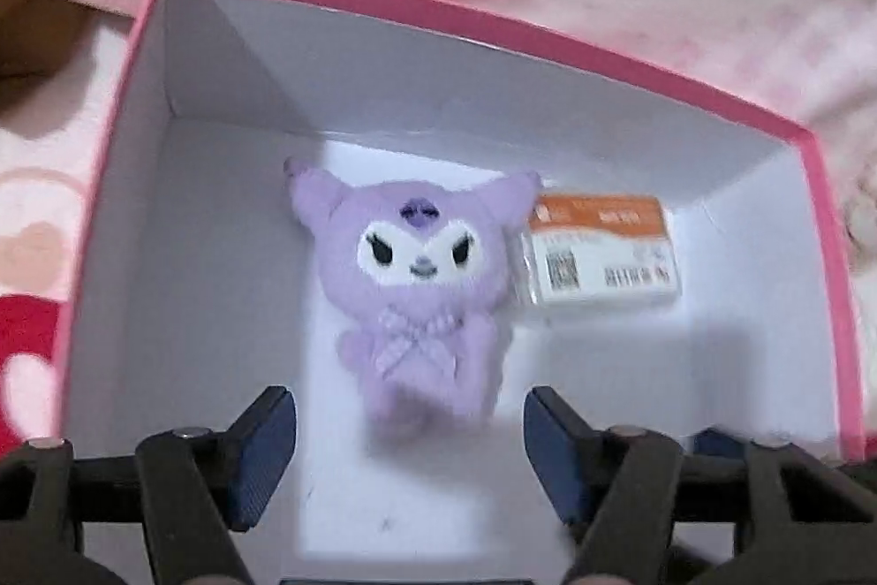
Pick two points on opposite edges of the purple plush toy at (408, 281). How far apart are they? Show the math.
True span ≈ 9.8 cm
Edges: (401, 426), (413, 181)
Apparent span = √((413 − 401)² + (426 − 181)²) = 245 px
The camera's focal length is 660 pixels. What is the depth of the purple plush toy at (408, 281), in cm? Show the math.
Distance from the camera = focal length × true span / apparent span = 660 × 9.8 / 245 = 26.4 cm
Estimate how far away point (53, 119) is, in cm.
26.1
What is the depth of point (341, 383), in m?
0.268
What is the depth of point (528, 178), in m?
0.277
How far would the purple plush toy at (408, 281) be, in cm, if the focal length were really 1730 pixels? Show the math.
Distance from the camera = focal length × true span / apparent span = 1730 × 9.8 / 245 = 69.2 cm
